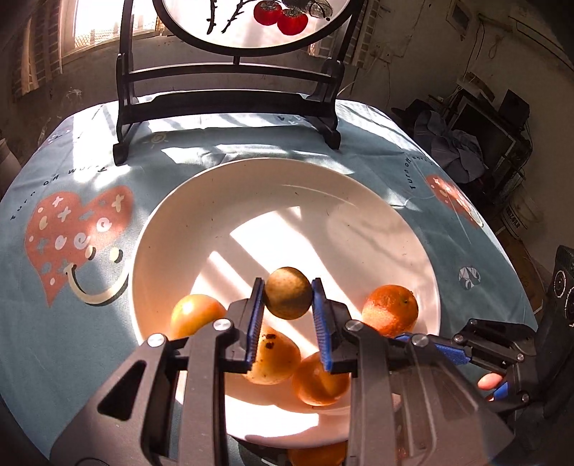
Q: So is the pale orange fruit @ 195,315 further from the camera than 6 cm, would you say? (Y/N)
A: Y.
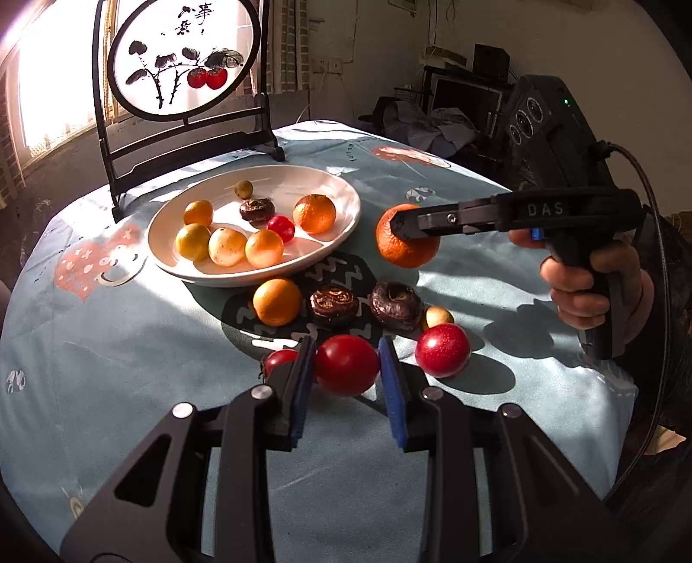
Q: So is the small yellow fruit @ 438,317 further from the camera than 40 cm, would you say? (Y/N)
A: N.
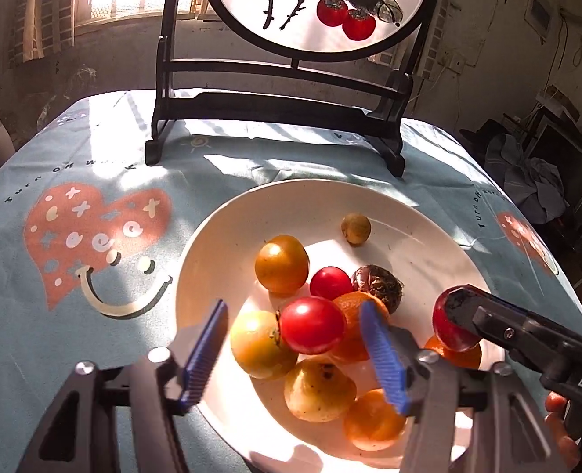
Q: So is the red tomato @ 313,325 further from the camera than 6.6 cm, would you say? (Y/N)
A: Y.
